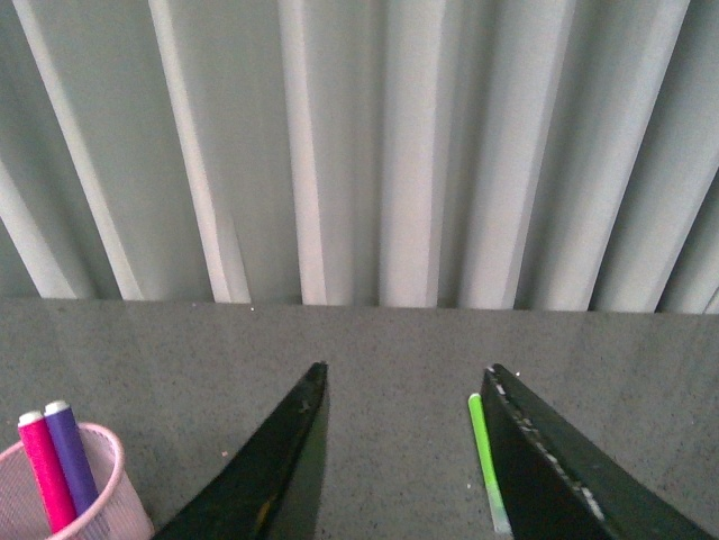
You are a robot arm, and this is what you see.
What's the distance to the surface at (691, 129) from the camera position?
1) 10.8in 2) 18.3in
2) 18.3in
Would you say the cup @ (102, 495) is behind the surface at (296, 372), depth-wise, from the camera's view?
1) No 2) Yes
1) No
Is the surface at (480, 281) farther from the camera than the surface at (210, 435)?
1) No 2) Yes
2) Yes
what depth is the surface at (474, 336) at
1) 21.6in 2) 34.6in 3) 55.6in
1) 21.6in
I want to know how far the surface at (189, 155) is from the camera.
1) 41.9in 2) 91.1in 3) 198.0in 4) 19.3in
4) 19.3in
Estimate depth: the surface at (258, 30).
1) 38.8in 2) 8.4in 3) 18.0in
3) 18.0in
